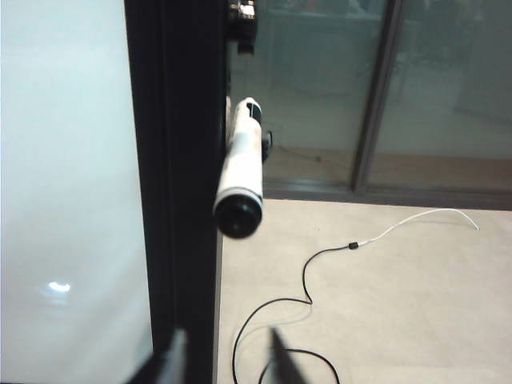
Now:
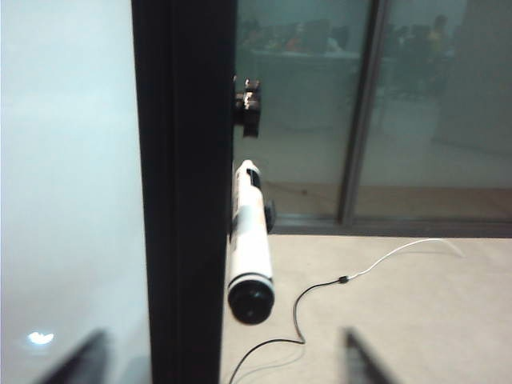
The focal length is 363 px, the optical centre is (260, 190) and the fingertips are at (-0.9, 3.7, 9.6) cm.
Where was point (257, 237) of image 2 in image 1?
[251, 159]
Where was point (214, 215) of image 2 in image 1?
[207, 138]
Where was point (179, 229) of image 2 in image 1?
[171, 154]
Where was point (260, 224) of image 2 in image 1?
[255, 149]
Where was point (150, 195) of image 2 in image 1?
[142, 125]
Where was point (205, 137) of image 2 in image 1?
[196, 50]
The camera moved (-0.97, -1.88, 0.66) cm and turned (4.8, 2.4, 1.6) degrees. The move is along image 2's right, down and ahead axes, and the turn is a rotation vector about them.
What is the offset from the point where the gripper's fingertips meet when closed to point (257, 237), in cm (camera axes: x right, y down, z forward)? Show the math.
Match in image 1: (251, 159)
Lens distortion: small
Corrected for the turn = (251, 159) rotated by (-4.8, -2.4, -1.6) degrees = (235, 190)
Parallax in y = 190 − 237 = -47 px
Pixels from centre = 190 − 190 = 0 px
Depth = (focal length × move down − pixels from centre × move ahead) ÷ parallax = (363 × (-1.88) − 0 × 0.66) ÷ (-47) = (-682.44 − 0) ÷ (-47) = -682.44 ÷ (-47) = 14.5 cm
Right of the camera = (x − centre x) × depth ÷ focal length = (257 − 260) × 14.5 ÷ 363 = -0.1 cm
Down from the camera = (y − centre y) × depth ÷ focal length = (237 − 190) × 14.5 ÷ 363 = 1.9 cm
From the fingertips = (right, down, depth) − fingertips = (-0.1, 1.9, 14.5) − (-0.9, 3.7, 9.6) = (0.8, -1.8, 4.9) cm
Would the fingertips close on that exact spot? no
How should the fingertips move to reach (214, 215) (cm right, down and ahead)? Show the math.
Match in image 1: (207, 138)
Lens distortion: small
Corrected for the turn = (207, 138) rotated by (-4.8, -2.4, -1.6) degrees = (191, 170)
Parallax in y = 170 − 215 = -45 px
Pixels from centre = 170 − 190 = -20 px
Depth = (focal length × move down − pixels from centre × move ahead) ÷ parallax = (363 × (-1.88) − (-20) × 0.66) ÷ (-45) = (-682.44 − (-13.2)) ÷ (-45) = -669.24 ÷ (-45) = 14.9 cm
Right of the camera = (x − centre x) × depth ÷ focal length = (214 − 260) × 14.9 ÷ 363 = -1.9 cm
Down from the camera = (y − centre y) × depth ÷ focal length = (215 − 190) × 14.9 ÷ 363 = 1.0 cm
From the fingertips = (right, down, depth) − fingertips = (-1.9, 1.0, 14.9) − (-0.9, 3.7, 9.6) = (-1.0, -2.7, 5.3) cm
Would the fingertips close on that exact spot? no
